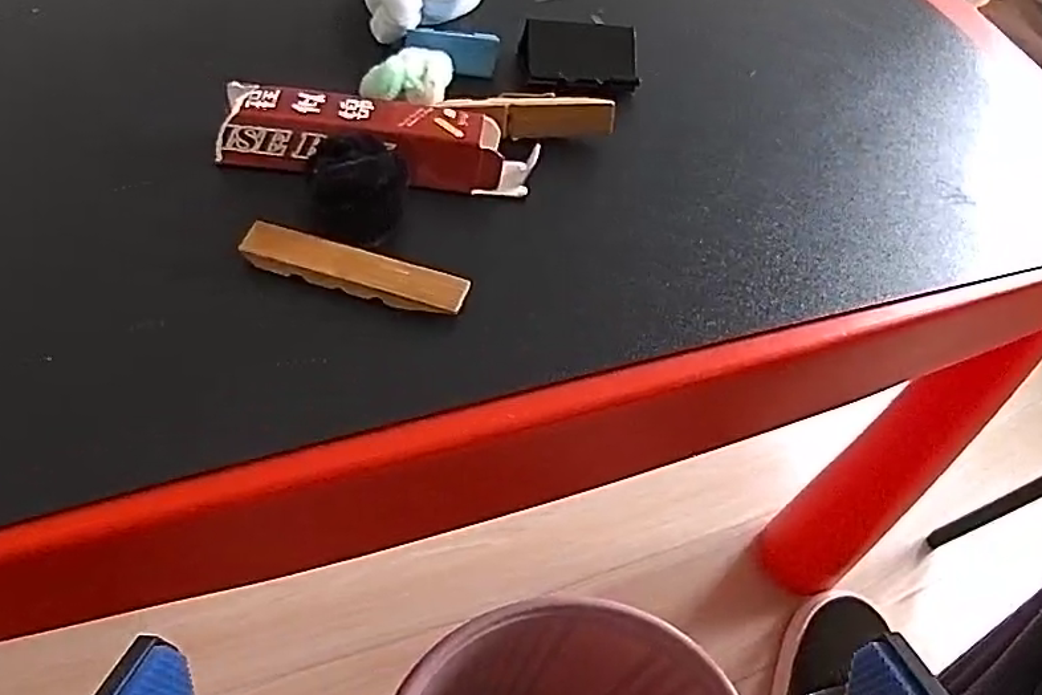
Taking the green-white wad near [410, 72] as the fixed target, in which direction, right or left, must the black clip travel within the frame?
left
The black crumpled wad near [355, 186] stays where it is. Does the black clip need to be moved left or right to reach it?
left
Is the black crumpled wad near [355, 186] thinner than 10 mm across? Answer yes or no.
no
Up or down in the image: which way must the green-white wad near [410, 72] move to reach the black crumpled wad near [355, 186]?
down
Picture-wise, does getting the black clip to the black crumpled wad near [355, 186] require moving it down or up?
down
